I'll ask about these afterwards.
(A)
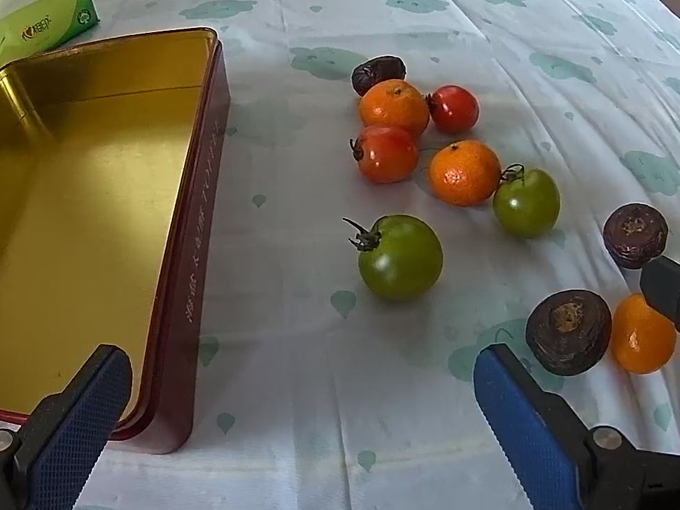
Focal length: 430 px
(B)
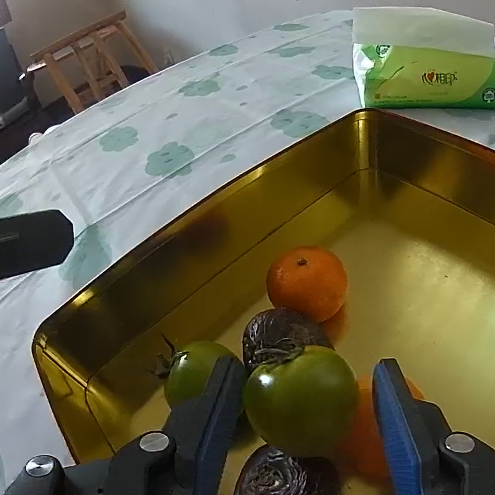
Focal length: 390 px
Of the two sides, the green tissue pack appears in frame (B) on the right.
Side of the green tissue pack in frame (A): left.
